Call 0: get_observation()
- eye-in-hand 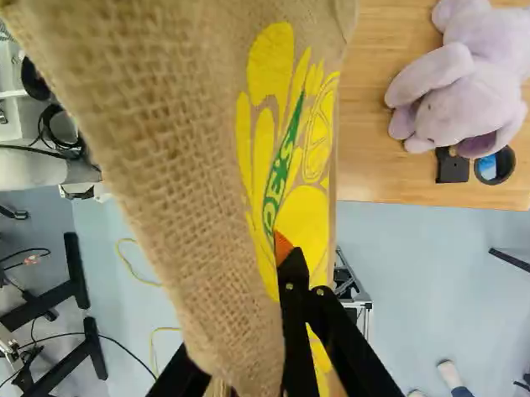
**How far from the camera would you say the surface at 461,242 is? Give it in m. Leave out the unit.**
1.078

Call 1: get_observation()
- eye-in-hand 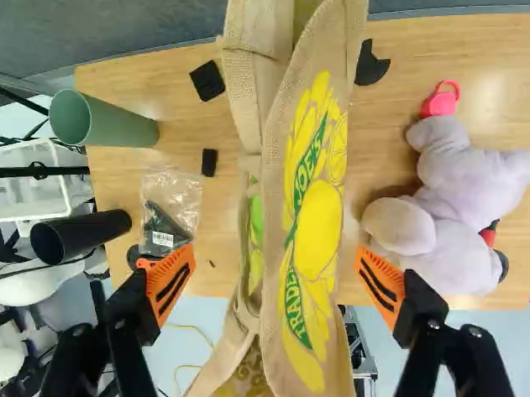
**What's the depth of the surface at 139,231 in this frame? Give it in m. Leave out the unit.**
0.530

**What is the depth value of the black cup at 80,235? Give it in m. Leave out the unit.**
0.399

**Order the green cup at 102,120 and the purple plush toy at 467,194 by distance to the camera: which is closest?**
purple plush toy

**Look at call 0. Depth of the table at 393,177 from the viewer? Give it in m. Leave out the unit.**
0.439

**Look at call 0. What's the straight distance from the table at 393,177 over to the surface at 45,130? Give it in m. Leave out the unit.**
1.050

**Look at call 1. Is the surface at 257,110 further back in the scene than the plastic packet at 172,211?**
no

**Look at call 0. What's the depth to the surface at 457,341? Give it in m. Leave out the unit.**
1.156

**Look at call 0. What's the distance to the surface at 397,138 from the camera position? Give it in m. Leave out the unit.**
0.414

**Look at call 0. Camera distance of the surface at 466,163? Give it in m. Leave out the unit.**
0.406

